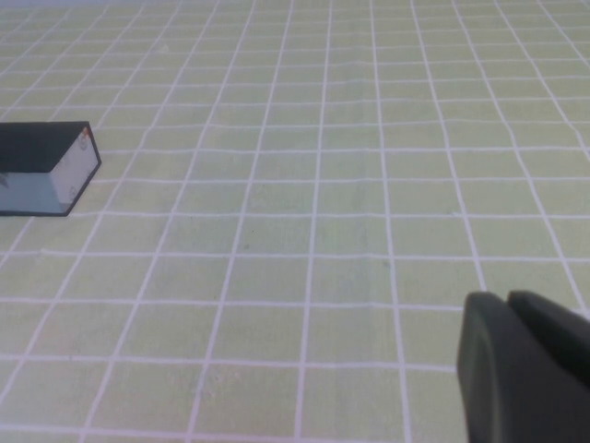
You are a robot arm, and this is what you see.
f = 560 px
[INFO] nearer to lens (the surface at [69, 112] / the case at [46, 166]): the case at [46, 166]
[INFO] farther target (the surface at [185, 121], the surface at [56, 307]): the surface at [185, 121]
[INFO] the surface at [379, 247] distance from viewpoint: 350 mm
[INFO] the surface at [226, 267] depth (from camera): 342 mm
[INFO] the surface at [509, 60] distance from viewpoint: 548 mm
